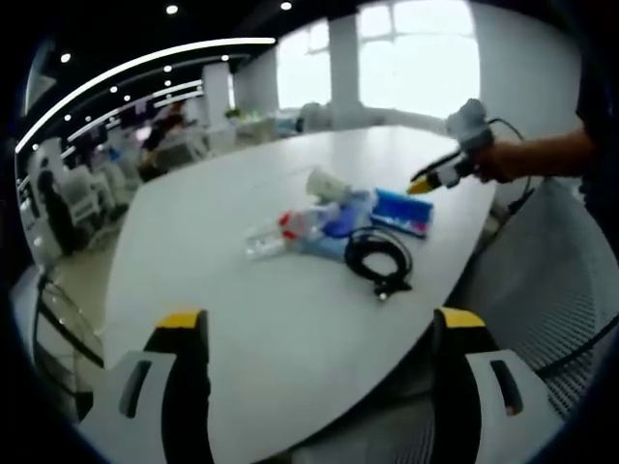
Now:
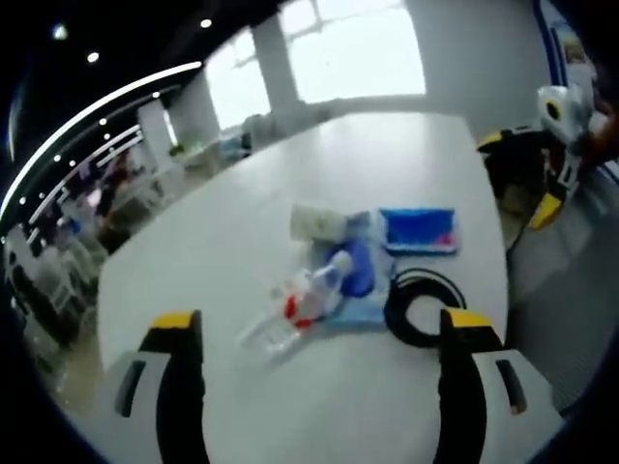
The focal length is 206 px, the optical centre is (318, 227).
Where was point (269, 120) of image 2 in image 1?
[326, 112]
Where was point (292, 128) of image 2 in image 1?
[345, 124]
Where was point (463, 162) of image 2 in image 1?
[474, 188]
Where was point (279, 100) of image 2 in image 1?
[340, 95]
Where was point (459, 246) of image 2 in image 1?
[429, 234]
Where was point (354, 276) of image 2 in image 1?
[337, 224]
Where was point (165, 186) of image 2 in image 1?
[214, 142]
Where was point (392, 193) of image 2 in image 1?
[397, 189]
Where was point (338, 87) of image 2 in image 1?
[397, 98]
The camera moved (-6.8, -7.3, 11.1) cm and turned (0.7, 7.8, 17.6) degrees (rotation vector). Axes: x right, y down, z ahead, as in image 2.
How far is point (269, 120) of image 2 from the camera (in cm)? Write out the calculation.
Match in image 1: (326, 112)
Lens distortion: too large to triangulate
Estimated depth ≈ 215.9 cm
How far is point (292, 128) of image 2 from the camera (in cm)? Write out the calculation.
Match in image 1: (345, 124)
Lens distortion: too large to triangulate
Estimated depth ≈ 161.2 cm
